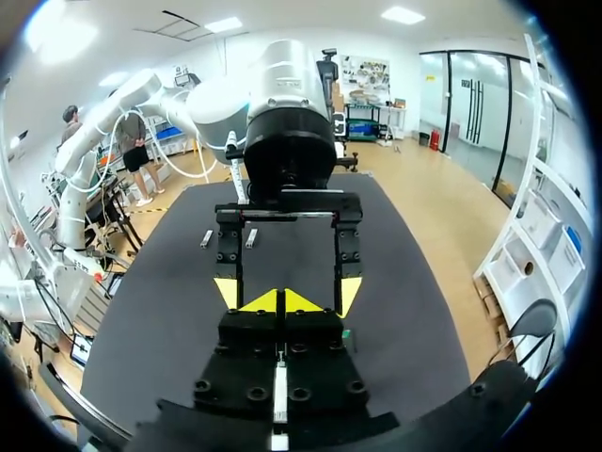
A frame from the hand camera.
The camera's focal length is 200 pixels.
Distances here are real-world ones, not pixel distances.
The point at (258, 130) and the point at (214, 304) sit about 12 inches from each other.
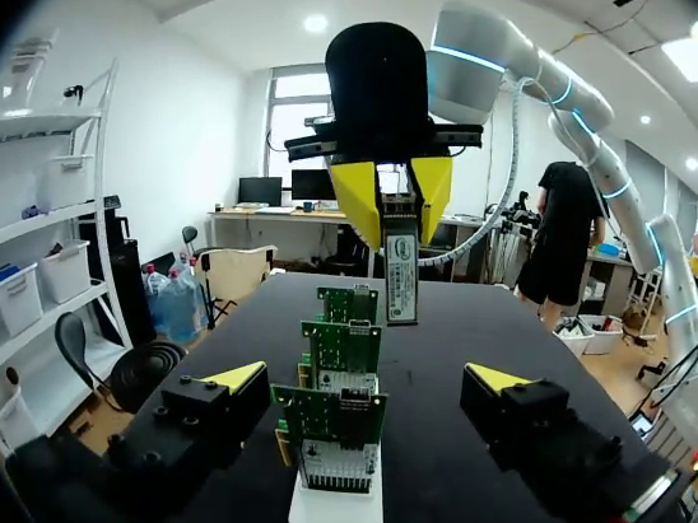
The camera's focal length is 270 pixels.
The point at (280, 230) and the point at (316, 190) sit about 28 inches from each other.
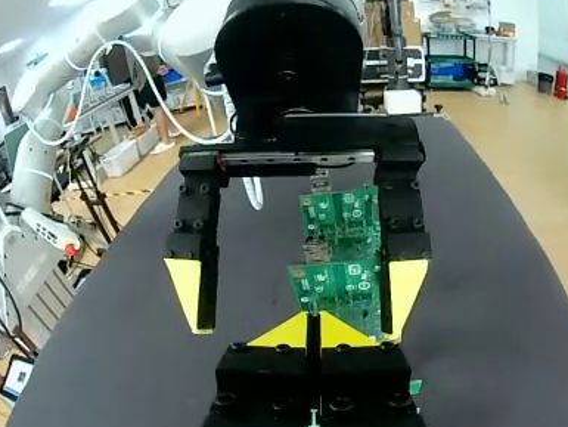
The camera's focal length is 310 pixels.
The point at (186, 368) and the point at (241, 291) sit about 5 inches from each other.
